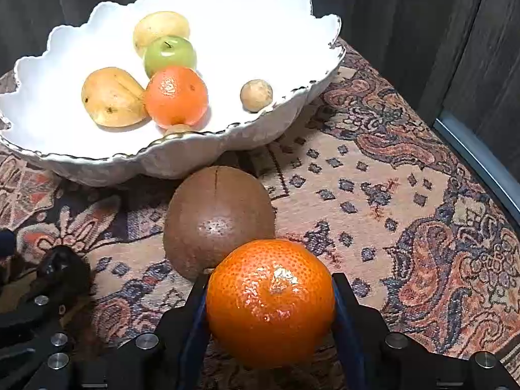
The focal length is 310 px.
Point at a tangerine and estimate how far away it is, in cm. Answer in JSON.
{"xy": [271, 301], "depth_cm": 9.0}
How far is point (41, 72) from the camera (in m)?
0.214
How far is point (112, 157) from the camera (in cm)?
13.8
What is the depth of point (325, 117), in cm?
24.3
